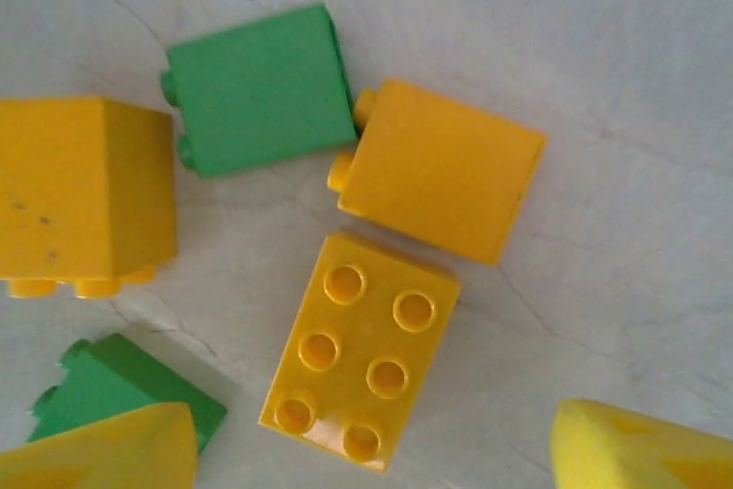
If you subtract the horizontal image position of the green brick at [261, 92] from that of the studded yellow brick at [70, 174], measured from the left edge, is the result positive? no
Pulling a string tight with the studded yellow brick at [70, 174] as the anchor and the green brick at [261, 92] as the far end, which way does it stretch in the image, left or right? right
